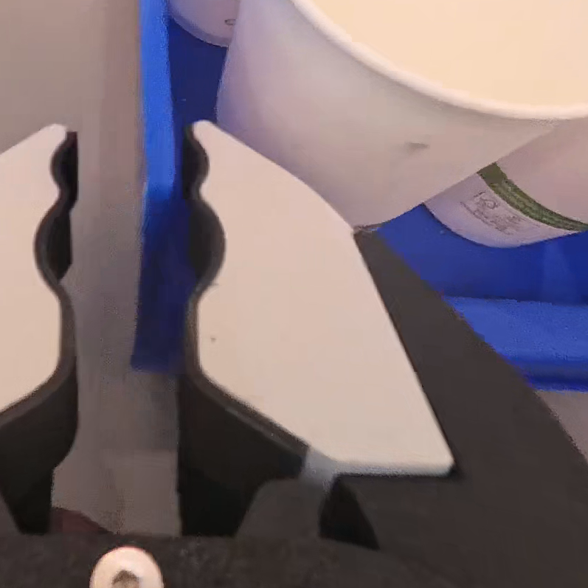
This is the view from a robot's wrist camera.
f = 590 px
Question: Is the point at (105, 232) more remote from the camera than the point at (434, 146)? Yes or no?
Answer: Yes.

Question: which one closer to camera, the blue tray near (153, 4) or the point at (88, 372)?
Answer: The blue tray near (153, 4).

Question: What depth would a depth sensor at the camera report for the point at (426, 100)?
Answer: Around 11.2 centimeters.

